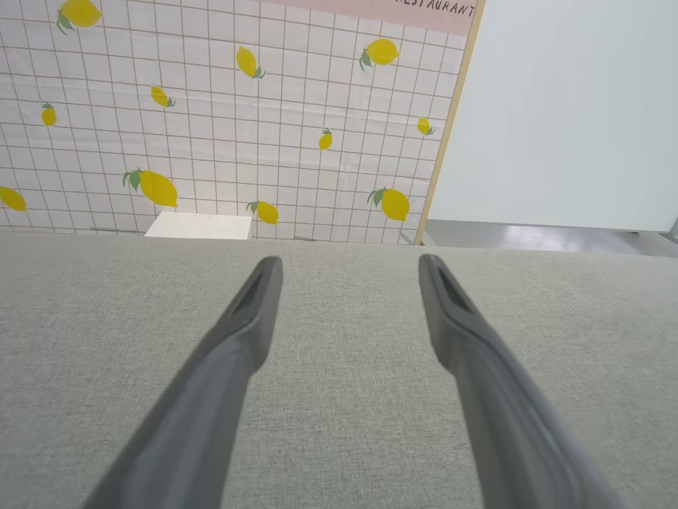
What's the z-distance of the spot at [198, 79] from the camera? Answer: 27.5 inches.
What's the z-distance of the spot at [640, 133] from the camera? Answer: 43.2 inches.
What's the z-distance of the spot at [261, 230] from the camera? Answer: 35.3 inches.
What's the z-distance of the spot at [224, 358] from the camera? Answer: 3.0 inches.
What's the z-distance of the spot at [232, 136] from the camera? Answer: 30.4 inches.
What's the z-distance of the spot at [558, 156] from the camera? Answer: 43.3 inches.
